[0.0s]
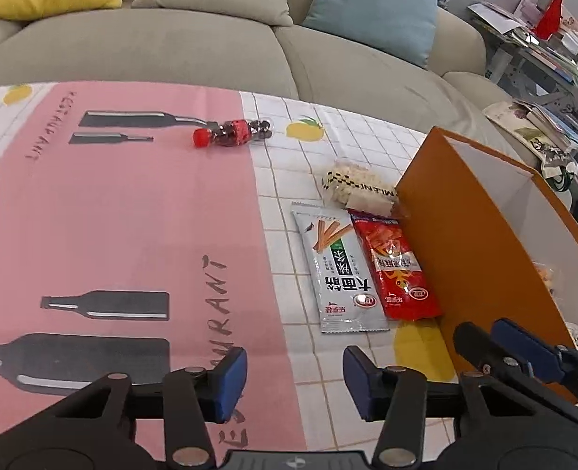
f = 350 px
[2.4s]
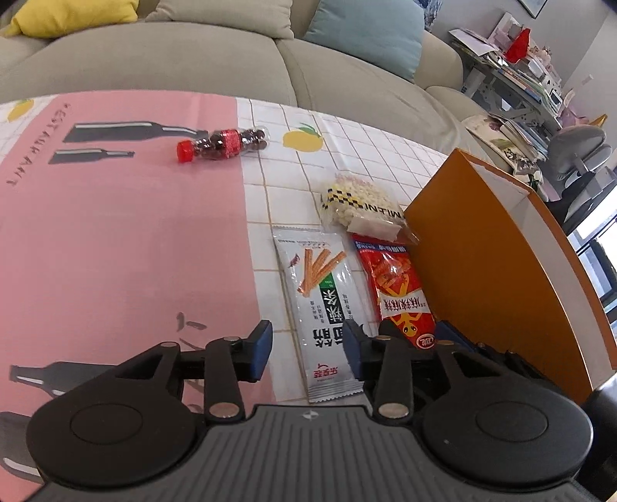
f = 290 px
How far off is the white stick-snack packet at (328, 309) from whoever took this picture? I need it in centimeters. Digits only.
21.2
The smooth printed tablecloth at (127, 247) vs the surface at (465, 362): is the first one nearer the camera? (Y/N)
N
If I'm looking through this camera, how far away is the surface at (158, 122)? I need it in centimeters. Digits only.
27.1
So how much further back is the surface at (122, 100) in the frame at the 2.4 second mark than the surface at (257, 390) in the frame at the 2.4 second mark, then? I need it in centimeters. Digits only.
11.7
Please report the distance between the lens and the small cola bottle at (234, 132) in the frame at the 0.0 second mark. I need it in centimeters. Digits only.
37.7
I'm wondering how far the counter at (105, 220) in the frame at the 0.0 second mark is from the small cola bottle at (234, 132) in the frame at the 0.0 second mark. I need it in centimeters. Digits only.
17.4
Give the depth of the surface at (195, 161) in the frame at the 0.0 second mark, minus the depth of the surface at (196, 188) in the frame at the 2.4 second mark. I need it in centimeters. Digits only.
12.1
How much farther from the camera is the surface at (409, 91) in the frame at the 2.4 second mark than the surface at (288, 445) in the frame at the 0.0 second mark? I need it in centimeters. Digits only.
54.5
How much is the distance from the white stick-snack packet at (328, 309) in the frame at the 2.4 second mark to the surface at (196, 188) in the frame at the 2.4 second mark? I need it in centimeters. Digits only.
15.3
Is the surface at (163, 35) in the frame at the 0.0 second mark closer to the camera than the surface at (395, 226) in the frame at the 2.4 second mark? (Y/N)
N
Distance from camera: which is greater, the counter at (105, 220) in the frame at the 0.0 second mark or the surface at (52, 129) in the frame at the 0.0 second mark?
surface at (52, 129) in the frame at the 0.0 second mark
